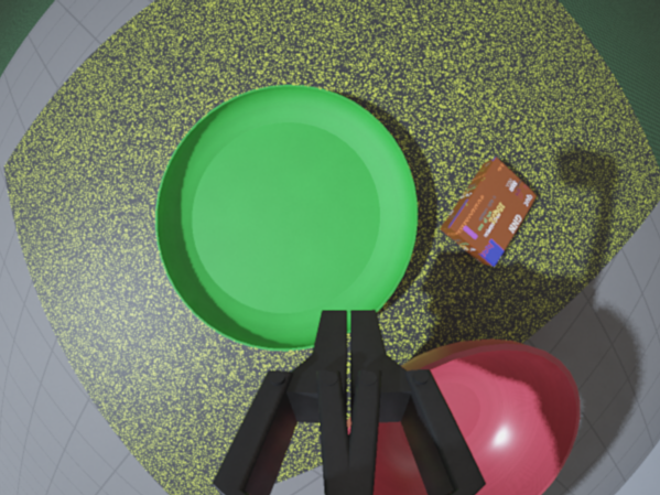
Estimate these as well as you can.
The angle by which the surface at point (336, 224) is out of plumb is 90°.
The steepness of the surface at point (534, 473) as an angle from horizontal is 75°.
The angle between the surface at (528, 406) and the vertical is 37°.
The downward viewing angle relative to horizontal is 88°.
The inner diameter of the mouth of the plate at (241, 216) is 147 mm.
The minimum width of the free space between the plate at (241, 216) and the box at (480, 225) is 19 mm.
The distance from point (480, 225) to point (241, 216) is 136 mm.
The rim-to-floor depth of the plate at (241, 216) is 15 mm.
